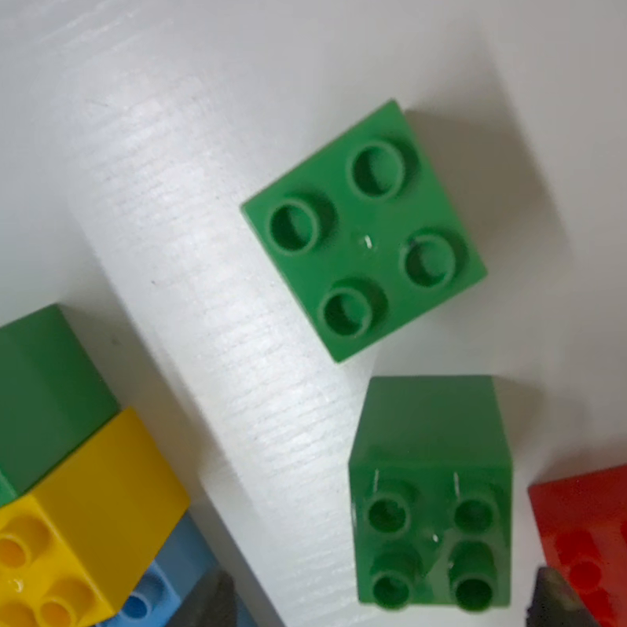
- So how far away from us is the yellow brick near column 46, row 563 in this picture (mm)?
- Approximately 115 mm
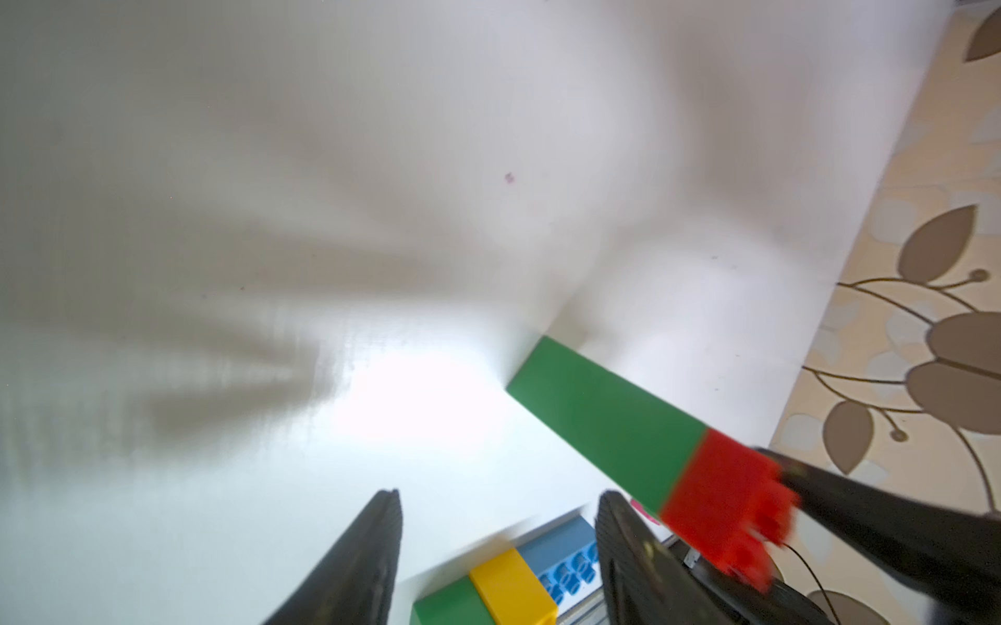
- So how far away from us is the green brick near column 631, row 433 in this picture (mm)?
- Approximately 126 mm
